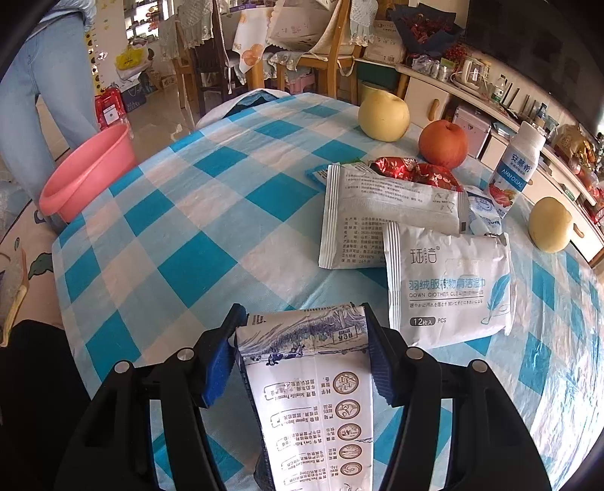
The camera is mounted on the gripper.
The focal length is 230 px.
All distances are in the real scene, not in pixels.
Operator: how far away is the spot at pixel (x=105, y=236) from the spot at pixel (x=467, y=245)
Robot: Somewhere around 367 millimetres.
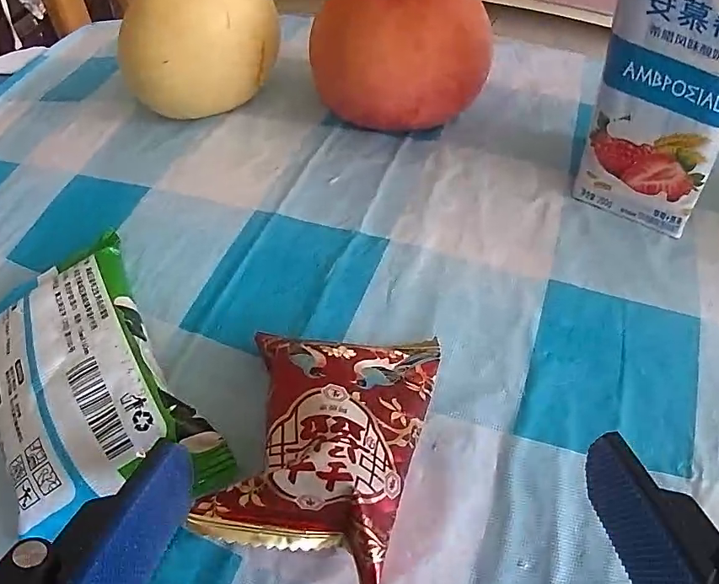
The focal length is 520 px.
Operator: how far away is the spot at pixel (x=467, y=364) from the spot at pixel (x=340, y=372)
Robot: Somewhere around 41 millimetres.
